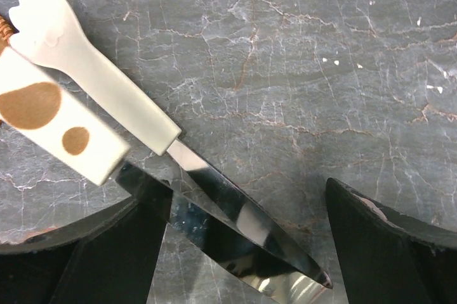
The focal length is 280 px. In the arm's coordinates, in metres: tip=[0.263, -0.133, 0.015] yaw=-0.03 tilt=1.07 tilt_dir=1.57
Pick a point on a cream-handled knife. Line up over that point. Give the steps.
Cream-handled knife: pixel (243, 221)
Where the gripper would land: (246, 187)
Offset right in the image ~ -0.001 m
Offset up in the image ~ -0.018 m
Image right, in the arm's axes = (cos(yaw), sin(yaw)) = (cos(-0.03), sin(-0.03)) = (1.000, -0.030)
Image up, in the arm's axes = (-sin(yaw), cos(yaw)) = (0.030, 1.000)
Move = offset right * image right + offset up * image up = -0.001 * (1.000, -0.030) + (-0.018) * (0.030, 1.000) = (-0.002, -0.018) m
New position = tip + move = (0.263, -0.133) + (-0.002, -0.018) = (0.261, -0.151) m
Distance to move = sqrt((-0.002)**2 + (-0.018)**2) = 0.018 m
Lined up before moving (within 0.02 m)? 0.018 < 0.02, so yes
